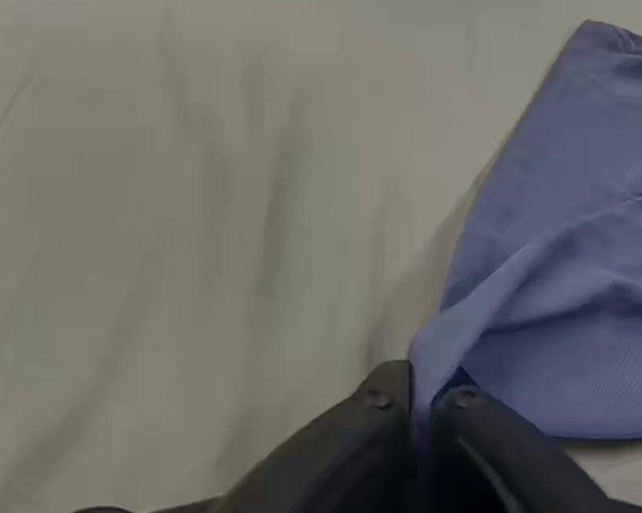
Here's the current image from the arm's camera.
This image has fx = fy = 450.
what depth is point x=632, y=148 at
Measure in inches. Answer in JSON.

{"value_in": 8.8}

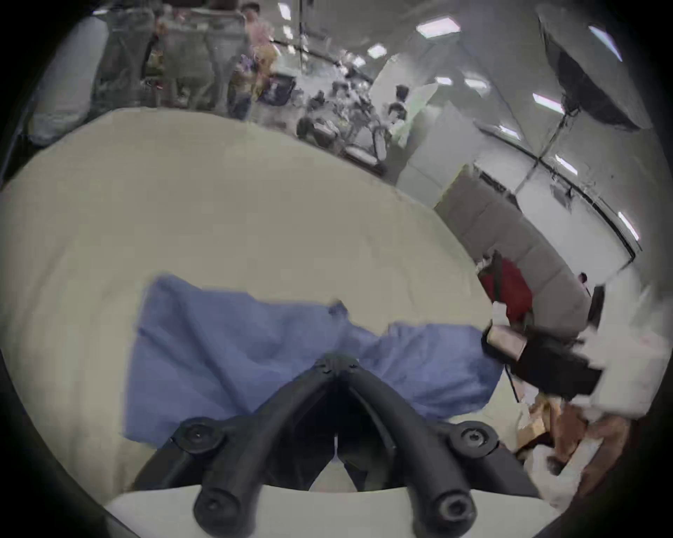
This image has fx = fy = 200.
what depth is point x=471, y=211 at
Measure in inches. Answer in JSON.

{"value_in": 34.8}

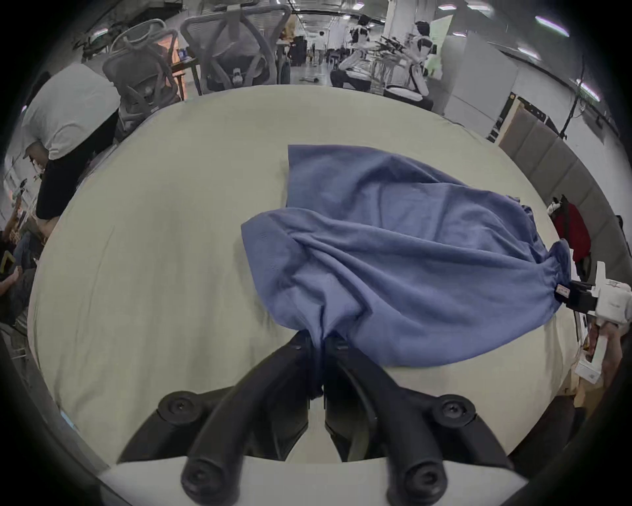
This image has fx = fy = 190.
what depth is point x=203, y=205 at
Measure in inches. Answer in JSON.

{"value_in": 8.3}

